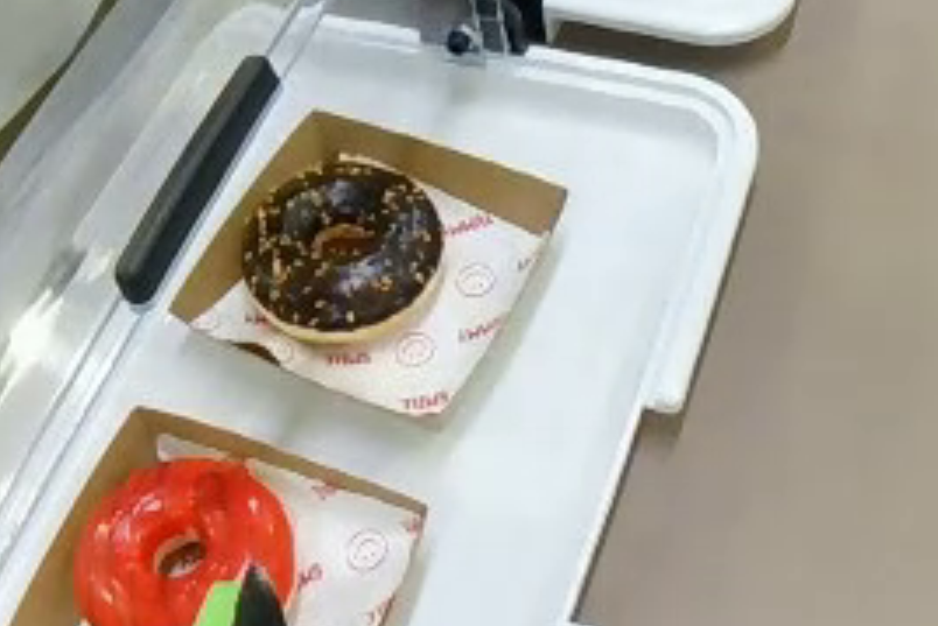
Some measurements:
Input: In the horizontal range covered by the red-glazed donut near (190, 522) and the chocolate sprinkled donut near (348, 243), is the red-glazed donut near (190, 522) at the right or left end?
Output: left
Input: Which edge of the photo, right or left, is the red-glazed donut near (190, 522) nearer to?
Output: left
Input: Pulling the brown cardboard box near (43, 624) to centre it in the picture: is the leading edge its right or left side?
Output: right
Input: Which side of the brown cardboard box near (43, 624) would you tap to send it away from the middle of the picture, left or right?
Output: right
